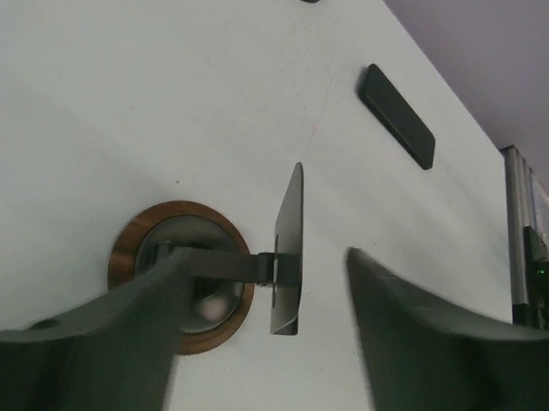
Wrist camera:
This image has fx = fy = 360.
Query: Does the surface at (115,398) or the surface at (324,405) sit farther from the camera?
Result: surface at (324,405)
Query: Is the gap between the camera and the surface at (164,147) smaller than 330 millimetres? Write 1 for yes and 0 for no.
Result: 1
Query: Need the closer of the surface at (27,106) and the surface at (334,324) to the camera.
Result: surface at (27,106)
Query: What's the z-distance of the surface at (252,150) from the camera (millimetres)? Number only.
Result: 290
